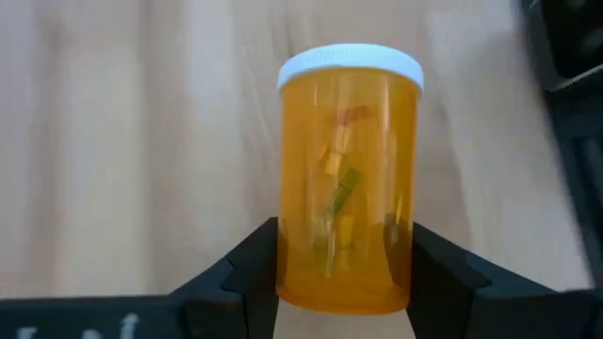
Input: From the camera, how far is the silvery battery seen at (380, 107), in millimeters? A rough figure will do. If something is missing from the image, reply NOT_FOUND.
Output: NOT_FOUND
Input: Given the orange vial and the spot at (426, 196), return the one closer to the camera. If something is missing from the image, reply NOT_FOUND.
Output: The orange vial
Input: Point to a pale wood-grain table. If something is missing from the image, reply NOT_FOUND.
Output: (123, 152)
